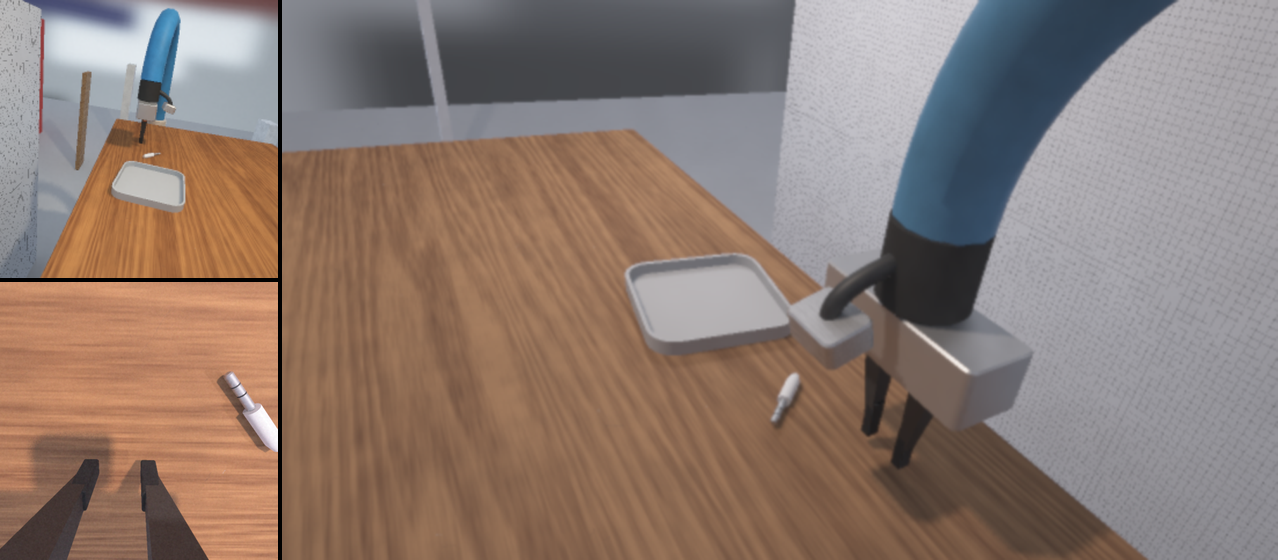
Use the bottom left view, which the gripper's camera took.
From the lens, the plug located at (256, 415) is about 0.122 meters away.
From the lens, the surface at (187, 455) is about 0.141 meters away.
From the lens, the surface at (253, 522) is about 0.159 meters away.
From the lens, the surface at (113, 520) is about 0.156 meters away.
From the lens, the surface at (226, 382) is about 0.127 meters away.
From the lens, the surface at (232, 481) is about 0.148 meters away.
